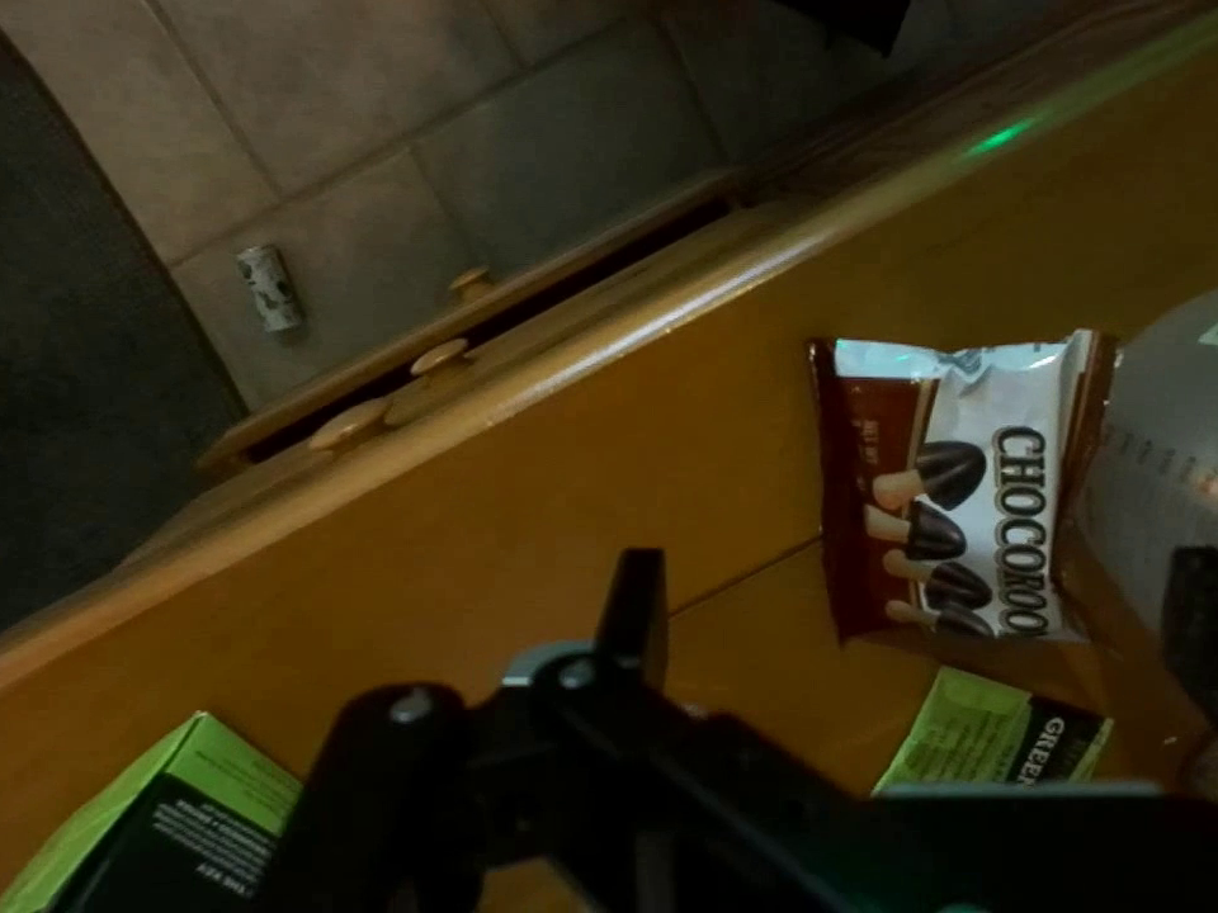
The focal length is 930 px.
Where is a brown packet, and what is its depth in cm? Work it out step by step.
Pixel: (956, 429)
Edge pixels: (962, 352), (971, 634)
Span in pixels = √((971 - 962)² + (634 - 352)²) = 282 px
True span ≈ 8.5 cm
Distance from the camera = focal length · true span / span in pixels = 930 · 8.5 / 282 = 28.0 cm
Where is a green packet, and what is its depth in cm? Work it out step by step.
Pixel: (995, 733)
Edge pixels: (911, 730), (1108, 719)
Span in pixels = √((1108 - 911)² + (730 - 719)²) = 197 px
True span ≈ 7.3 cm
Distance from the camera = focal length · true span / span in pixels = 930 · 7.3 / 197 = 34.5 cm
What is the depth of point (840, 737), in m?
0.320
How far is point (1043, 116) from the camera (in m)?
0.267
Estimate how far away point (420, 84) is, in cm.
104.9
